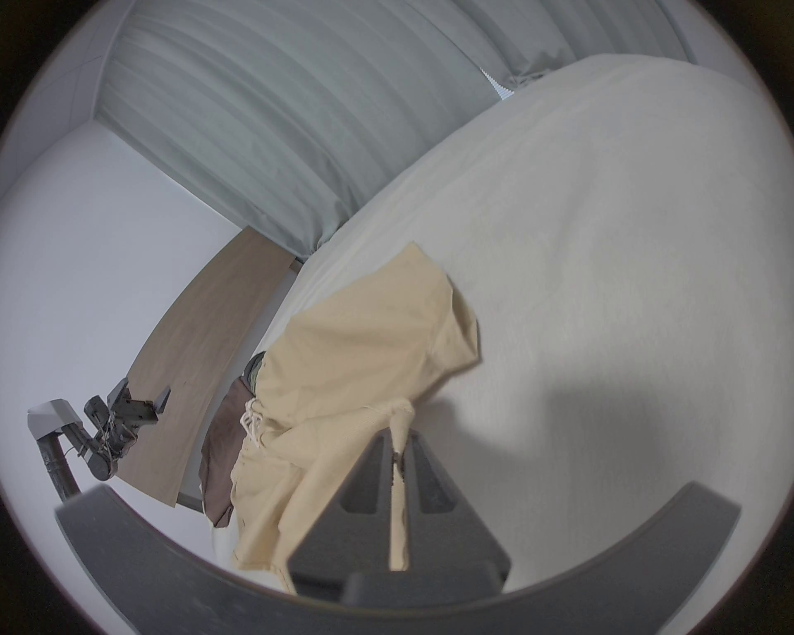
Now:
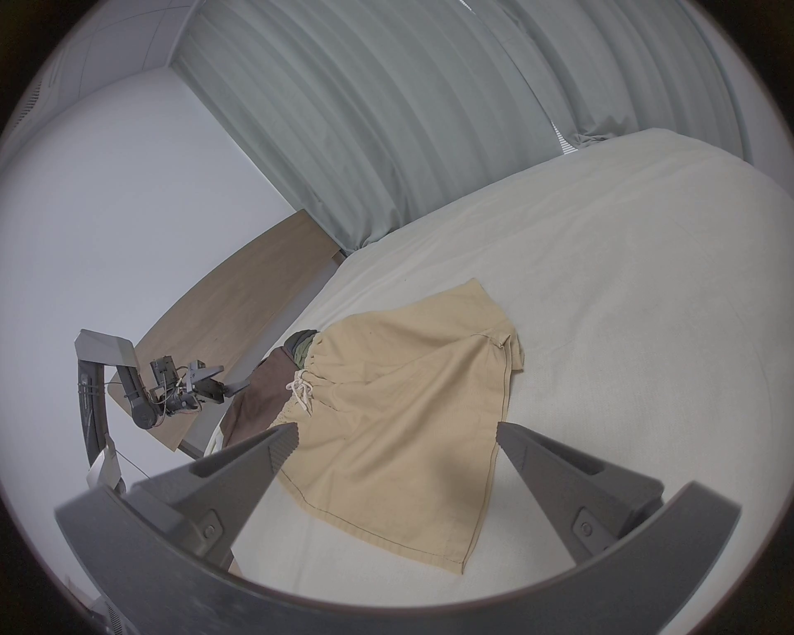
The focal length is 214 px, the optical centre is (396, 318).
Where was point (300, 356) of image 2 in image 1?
[253, 384]
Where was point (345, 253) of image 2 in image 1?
[301, 260]
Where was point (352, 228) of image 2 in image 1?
[302, 233]
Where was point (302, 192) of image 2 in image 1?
[243, 209]
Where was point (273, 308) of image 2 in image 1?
[236, 335]
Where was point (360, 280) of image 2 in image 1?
[311, 284]
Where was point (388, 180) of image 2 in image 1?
[324, 172]
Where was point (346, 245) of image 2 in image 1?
[301, 251]
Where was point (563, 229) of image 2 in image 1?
[511, 155]
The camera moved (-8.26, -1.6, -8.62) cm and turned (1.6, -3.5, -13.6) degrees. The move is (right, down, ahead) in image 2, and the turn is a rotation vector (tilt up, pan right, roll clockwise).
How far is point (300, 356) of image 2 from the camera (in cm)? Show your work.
Same point in image 1: (253, 384)
Lens distortion: too large to triangulate
Estimated depth: about 55.7 cm
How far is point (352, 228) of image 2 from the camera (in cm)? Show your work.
Same point in image 1: (302, 233)
Lens distortion: too large to triangulate
Estimated depth: about 134.3 cm
